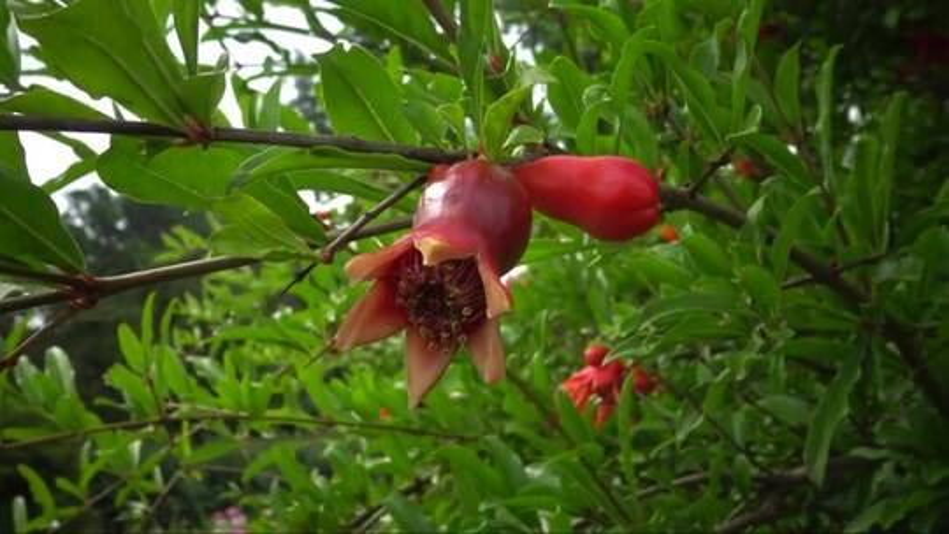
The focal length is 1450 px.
From the lens, the pomegranate bud seen at column 594, row 194 is about thirty-four centimetres away.
The breadth of the pomegranate bud seen at column 594, row 194 is about two centimetres.
As far as I can tell, the green leaf seen at column 317, row 162 is thirty-two centimetres from the camera.
The glossy leaf seen at column 826, row 118 is at a depth of fifty centimetres.
The longest measurement of the glossy leaf seen at column 826, row 118 is around five centimetres.
Measured end to end, the tree branch seen at column 357, row 229 is approximately four centimetres.
